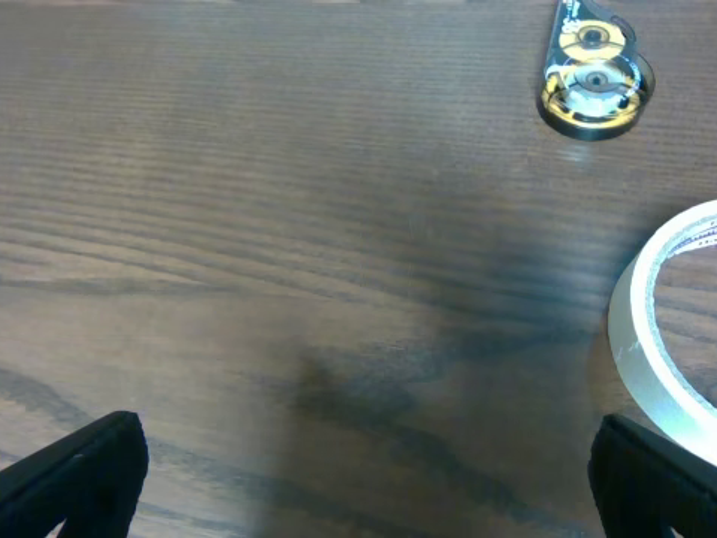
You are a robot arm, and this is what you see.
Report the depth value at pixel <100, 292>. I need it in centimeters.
Around 21.4 cm.
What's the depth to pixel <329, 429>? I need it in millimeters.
Around 175 mm.
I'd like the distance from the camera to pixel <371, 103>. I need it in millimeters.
Around 239 mm.
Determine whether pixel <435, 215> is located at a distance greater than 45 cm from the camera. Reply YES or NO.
NO.
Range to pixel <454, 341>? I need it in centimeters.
Around 18.2 cm.
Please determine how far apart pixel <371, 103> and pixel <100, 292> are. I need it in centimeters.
Around 15.3 cm.
